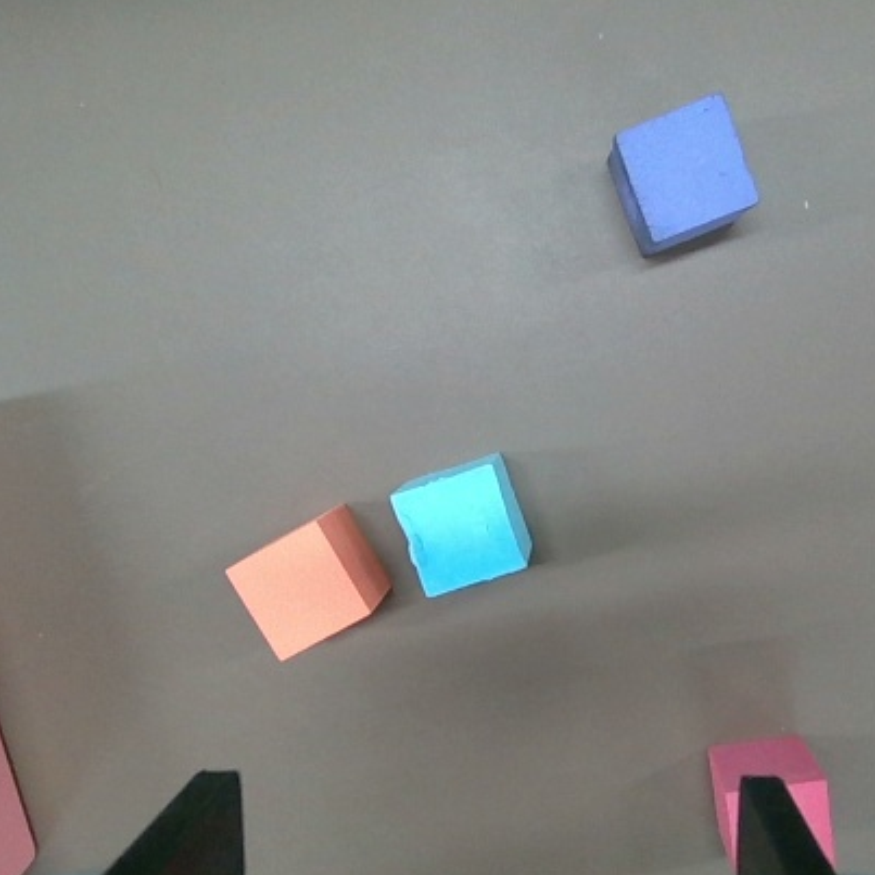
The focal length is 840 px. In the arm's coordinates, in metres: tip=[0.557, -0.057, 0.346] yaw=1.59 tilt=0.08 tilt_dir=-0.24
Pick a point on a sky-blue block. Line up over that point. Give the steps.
Sky-blue block: pixel (461, 528)
Where the gripper would land: (543, 481)
Offset right in the image ≈ -0.042 m
Offset up in the image ≈ -0.014 m
Image right, in the arm's axes = (cos(yaw), sin(yaw)) = (cos(1.59), sin(1.59)) = (-0.019, 1.000)
Image up, in the arm's axes = (-sin(yaw), cos(yaw)) = (-1.000, -0.019)
Move = offset right · image right + offset up · image up = -0.042 · (-0.019, 1.000) + (-0.014) · (-1.000, -0.019) = (0.015, -0.042) m
New position = tip + move = (0.557, -0.057) + (0.015, -0.042) = (0.572, -0.099) m
Length of the move = √(0.015² + (-0.042)²) = 0.045 m
Lined up already (within 0.02 m)? 0.045 ≥ 0.02, so no
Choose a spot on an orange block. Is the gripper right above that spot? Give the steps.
Orange block: pixel (309, 578)
Where the gripper would land: (543, 481)
Offset right in the image ≈ -0.127 m
Offset up in the image ≈ -0.041 m
Image right, in the arm's axes = (cos(yaw), sin(yaw)) = (cos(1.59), sin(1.59)) = (-0.019, 1.000)
Image up, in the arm's axes = (-sin(yaw), cos(yaw)) = (-1.000, -0.019)
Move = offset right · image right + offset up · image up = -0.127 · (-0.019, 1.000) + (-0.041) · (-1.000, -0.019) = (0.043, -0.126) m
New position = tip + move = (0.557, -0.057) + (0.043, -0.126) = (0.600, -0.183) m
Length of the move = √(0.043² + (-0.126)²) = 0.133 m
Lined up (within 0.02 m)? 0.133 ≥ 0.02, so no
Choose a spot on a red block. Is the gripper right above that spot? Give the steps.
Red block: pixel (763, 758)
Where the gripper would land: (543, 481)
Offset right in the image ≈ 0.131 m
Offset up in the image ≈ -0.168 m
Image right, in the arm's axes = (cos(yaw), sin(yaw)) = (cos(1.59), sin(1.59)) = (-0.019, 1.000)
Image up, in the arm's axes = (-sin(yaw), cos(yaw)) = (-1.000, -0.019)
Move = offset right · image right + offset up · image up = 0.131 · (-0.019, 1.000) + (-0.168) · (-1.000, -0.019) = (0.166, 0.134) m
New position = tip + move = (0.557, -0.057) + (0.166, 0.134) = (0.723, 0.077) m
Length of the move = √(0.166² + 0.134²) = 0.213 m
Lined up (within 0.02 m)? 0.213 ≥ 0.02, so no
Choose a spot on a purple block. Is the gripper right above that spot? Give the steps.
Purple block: pixel (685, 172)
Where the gripper would land: (543, 481)
Offset right in the image ≈ 0.077 m
Offset up in the image ≈ 0.168 m
Image right, in the arm's axes = (cos(yaw), sin(yaw)) = (cos(1.59), sin(1.59)) = (-0.019, 1.000)
Image up, in the arm's axes = (-sin(yaw), cos(yaw)) = (-1.000, -0.019)
Move = offset right · image right + offset up · image up = 0.077 · (-0.019, 1.000) + 0.168 · (-1.000, -0.019) = (-0.169, 0.074) m
New position = tip + move = (0.557, -0.057) + (-0.169, 0.074) = (0.388, 0.017) m
Length of the move = √((-0.169)² + 0.074²) = 0.184 m
Lined up (within 0.02 m)? 0.184 ≥ 0.02, so no
